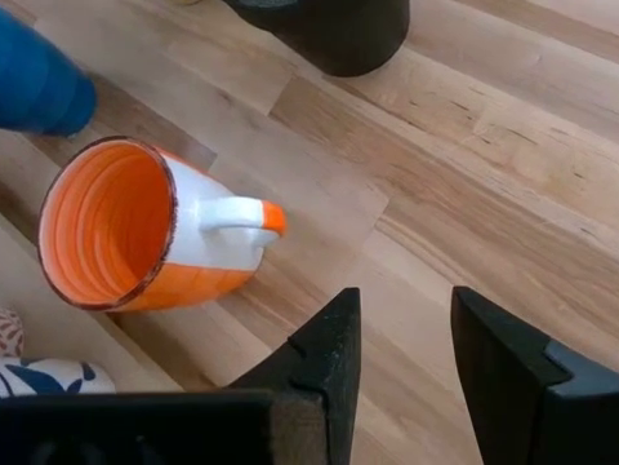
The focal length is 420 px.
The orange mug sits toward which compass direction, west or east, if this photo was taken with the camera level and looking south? east
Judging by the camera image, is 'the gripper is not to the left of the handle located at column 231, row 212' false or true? true
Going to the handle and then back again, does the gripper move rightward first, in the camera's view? no
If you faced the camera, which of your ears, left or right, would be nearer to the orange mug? right
